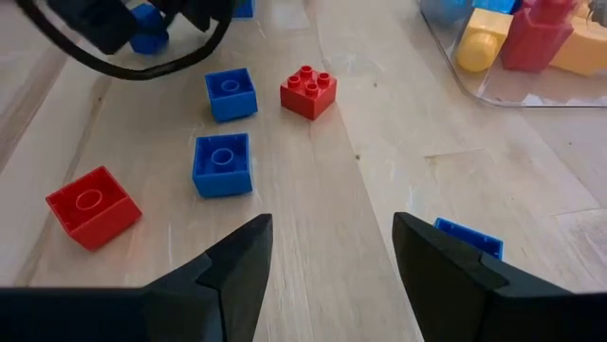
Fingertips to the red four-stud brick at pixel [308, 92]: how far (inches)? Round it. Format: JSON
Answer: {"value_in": 5}
